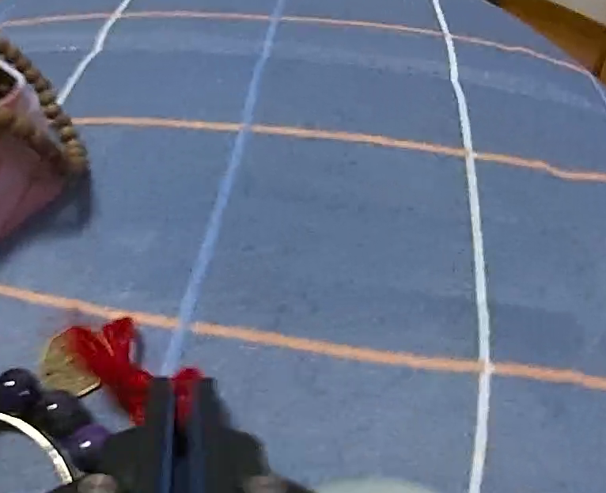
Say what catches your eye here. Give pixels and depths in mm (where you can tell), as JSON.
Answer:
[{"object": "red cord charm", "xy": [114, 351]}, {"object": "round table", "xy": [351, 205], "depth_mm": 171}]

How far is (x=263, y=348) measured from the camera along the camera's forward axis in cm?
13.7

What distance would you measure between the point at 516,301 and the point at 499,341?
0.056 feet

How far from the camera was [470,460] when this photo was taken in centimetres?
12.0

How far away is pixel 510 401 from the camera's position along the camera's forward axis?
0.13m

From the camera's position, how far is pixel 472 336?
0.14 m

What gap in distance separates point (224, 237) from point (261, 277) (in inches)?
0.80

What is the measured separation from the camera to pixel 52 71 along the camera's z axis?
21.8 cm

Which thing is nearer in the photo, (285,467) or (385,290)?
(285,467)

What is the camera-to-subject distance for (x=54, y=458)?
10.8 centimetres

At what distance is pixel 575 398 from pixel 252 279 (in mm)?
112

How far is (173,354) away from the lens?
134mm

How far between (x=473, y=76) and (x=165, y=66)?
15.1 centimetres

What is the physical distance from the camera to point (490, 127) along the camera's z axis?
0.20 m

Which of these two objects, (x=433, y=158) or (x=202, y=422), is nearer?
(x=202, y=422)

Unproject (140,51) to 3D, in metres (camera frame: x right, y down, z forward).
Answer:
(-0.078, -0.102, 0.225)

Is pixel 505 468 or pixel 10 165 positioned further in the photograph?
pixel 10 165

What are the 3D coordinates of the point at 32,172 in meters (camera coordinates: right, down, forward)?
(-0.095, -0.028, 0.153)
